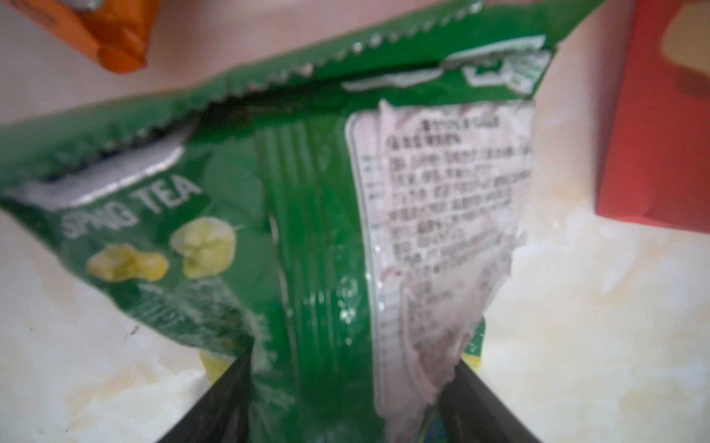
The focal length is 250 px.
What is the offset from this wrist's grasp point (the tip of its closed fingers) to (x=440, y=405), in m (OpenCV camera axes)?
(0.027, -0.003, -0.026)

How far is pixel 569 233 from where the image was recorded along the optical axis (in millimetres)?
90

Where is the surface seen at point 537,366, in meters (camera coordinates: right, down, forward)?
(0.082, 0.058, 0.106)

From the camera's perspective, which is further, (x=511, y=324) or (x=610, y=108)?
(x=511, y=324)

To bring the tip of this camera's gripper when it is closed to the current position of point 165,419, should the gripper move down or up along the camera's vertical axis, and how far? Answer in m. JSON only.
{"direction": "down", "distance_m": 0.036}

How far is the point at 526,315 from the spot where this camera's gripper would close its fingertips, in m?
0.075

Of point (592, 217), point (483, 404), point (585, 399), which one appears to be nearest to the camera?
point (483, 404)

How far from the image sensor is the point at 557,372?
10.7cm

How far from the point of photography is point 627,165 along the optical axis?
2.86 inches

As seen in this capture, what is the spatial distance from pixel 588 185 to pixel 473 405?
0.256 feet

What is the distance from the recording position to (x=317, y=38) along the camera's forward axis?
0.074 m

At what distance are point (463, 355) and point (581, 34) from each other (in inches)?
4.37

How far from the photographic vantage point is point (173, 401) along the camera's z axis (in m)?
0.112

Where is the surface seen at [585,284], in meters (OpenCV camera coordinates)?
(0.092, 0.023, 0.095)

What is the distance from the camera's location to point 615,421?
0.114 meters

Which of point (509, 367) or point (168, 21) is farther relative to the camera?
point (509, 367)

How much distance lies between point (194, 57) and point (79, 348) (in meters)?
0.122

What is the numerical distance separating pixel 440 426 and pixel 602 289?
0.273 ft

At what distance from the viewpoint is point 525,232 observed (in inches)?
3.53

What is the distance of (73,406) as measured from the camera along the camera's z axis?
11.4 centimetres

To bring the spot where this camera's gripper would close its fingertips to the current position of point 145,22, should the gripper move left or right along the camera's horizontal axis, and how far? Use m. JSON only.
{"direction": "left", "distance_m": 0.048}

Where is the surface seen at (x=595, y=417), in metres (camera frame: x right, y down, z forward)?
(0.114, 0.084, 0.113)

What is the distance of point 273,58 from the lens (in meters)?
0.063

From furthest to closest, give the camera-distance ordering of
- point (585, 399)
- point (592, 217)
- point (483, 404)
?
point (585, 399) > point (592, 217) > point (483, 404)

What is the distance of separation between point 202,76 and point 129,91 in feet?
0.078

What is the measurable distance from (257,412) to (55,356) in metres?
0.108
